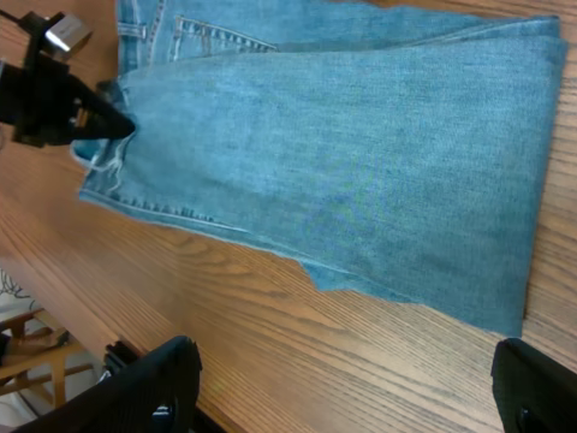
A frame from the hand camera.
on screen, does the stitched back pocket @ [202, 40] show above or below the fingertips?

above

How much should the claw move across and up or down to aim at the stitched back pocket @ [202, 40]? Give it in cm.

left: 15.0 cm, up: 6.9 cm

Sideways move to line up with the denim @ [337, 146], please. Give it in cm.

left: 0.9 cm

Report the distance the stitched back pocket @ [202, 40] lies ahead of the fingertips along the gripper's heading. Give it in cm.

36.6 cm

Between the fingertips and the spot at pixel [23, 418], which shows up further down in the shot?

the spot at pixel [23, 418]

